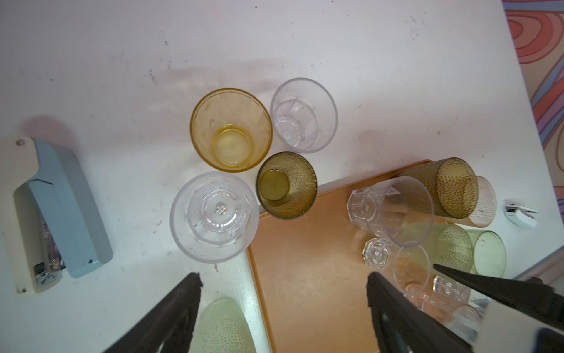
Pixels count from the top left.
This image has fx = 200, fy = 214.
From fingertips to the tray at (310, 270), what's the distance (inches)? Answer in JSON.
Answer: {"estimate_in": 9.0}
